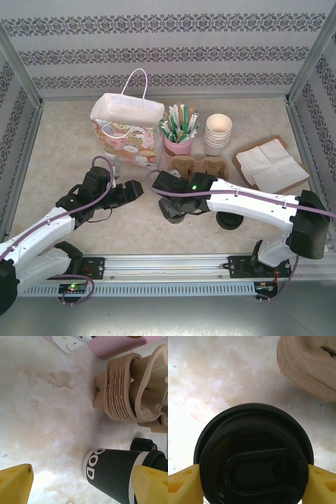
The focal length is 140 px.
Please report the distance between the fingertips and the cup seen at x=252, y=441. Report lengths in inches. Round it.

1 inch

